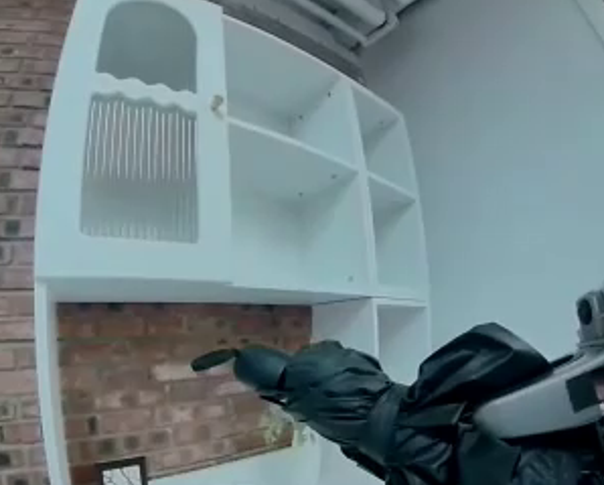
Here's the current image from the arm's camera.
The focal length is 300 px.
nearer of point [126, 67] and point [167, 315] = point [126, 67]
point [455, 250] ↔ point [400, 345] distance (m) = 0.517
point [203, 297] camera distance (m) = 0.642
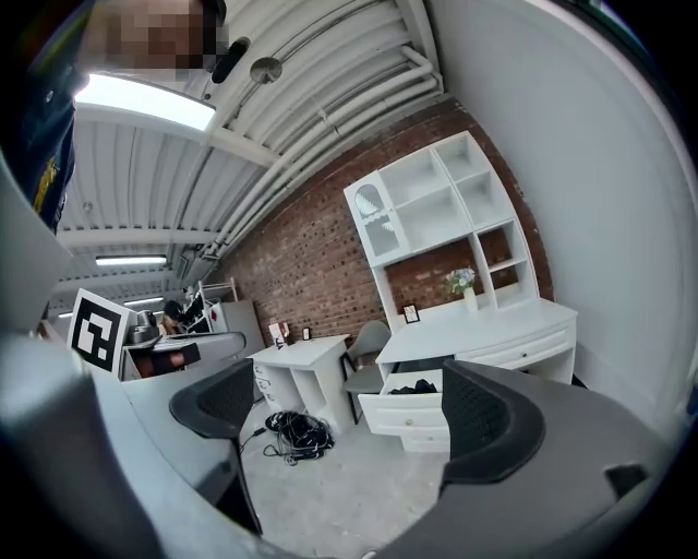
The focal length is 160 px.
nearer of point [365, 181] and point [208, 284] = point [365, 181]
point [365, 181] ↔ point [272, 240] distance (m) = 1.514
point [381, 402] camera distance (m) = 0.556
